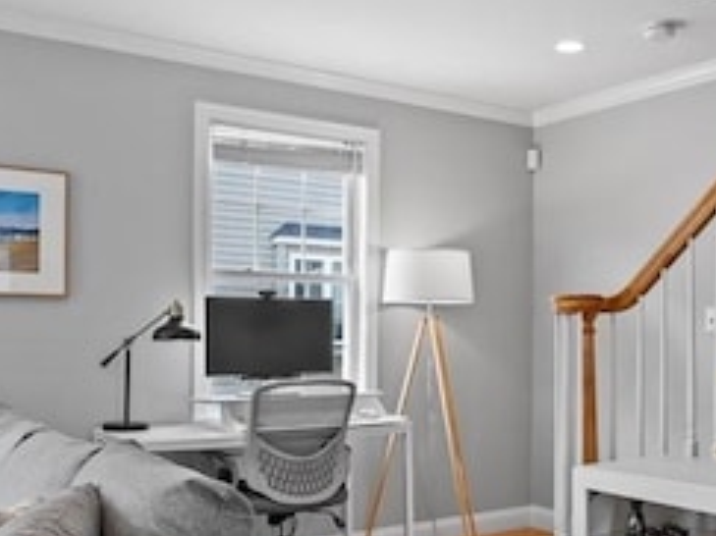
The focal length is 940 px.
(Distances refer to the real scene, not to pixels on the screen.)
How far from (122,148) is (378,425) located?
5.32ft

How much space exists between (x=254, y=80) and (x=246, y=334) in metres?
1.21

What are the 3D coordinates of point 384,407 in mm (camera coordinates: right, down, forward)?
(152, 728, 4827)

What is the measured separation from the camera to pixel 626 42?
405 centimetres

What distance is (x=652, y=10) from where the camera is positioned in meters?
3.65

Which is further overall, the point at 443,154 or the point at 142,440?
the point at 443,154

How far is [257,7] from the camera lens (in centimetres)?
389

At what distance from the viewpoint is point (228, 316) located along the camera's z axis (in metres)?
4.32

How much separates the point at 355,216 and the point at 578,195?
123cm

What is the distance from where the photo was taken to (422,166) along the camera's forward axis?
16.5 feet

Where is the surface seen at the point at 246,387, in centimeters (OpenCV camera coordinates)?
(-50, 57, 448)

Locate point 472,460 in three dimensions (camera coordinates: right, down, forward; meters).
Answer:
(0.64, 1.07, 5.07)

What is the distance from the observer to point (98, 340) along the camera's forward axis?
4.20 m

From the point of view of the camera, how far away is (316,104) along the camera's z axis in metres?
4.78

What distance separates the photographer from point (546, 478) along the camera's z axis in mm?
5172

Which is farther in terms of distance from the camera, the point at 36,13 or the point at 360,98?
the point at 360,98

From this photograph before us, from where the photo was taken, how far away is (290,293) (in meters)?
4.73

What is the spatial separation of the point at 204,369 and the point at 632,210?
7.37 feet

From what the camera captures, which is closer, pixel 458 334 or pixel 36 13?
pixel 36 13

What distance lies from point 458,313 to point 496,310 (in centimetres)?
26

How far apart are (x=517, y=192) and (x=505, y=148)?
25 centimetres
